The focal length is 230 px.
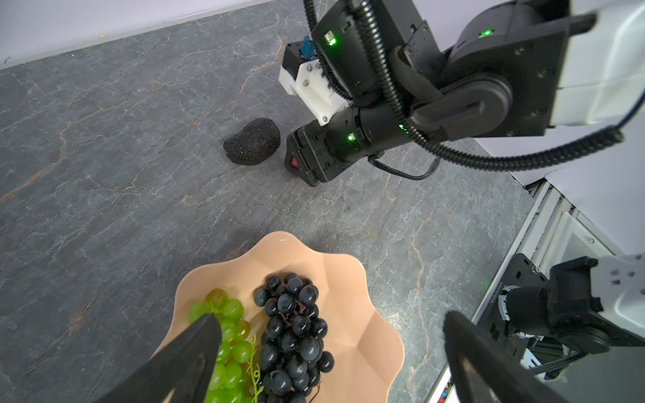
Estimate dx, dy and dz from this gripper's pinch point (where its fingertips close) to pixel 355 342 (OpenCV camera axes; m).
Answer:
(0.037, 0.111, 0.179)

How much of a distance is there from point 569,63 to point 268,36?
0.508 meters

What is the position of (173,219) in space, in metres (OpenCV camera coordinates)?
(-0.203, 0.026, 0.302)

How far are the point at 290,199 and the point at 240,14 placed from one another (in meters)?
0.412

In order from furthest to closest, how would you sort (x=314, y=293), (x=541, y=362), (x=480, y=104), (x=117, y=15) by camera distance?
(x=117, y=15) > (x=541, y=362) > (x=314, y=293) > (x=480, y=104)

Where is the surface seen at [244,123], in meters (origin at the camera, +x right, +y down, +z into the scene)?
(-0.138, -0.118, 0.383)

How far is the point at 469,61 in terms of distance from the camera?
0.436 ft

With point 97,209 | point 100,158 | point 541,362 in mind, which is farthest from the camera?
point 541,362

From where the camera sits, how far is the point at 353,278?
10.66 inches

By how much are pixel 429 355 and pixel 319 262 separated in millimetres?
202

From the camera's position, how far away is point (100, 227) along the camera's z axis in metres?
0.280

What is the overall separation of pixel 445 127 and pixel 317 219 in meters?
0.230

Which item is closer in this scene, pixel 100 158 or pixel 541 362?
pixel 100 158

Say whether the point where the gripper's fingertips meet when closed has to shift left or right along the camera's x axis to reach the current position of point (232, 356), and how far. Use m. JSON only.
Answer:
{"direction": "left", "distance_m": 0.090}

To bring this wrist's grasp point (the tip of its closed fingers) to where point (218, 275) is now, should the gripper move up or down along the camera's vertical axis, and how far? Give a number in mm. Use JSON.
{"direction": "down", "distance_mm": 26}

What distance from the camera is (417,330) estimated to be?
32.2 centimetres

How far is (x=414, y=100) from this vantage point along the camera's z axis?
0.163 metres

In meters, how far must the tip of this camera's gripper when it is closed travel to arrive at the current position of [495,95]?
0.144

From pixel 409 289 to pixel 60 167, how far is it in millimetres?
504

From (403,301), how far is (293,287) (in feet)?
0.596

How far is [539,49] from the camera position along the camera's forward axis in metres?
0.114

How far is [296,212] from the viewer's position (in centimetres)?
34.5

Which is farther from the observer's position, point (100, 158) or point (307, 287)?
point (100, 158)

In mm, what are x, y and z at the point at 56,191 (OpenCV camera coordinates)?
(-338, -8, 284)

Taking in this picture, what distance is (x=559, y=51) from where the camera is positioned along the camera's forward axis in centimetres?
11.1

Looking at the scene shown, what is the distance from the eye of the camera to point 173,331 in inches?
8.62

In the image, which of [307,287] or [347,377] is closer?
[307,287]
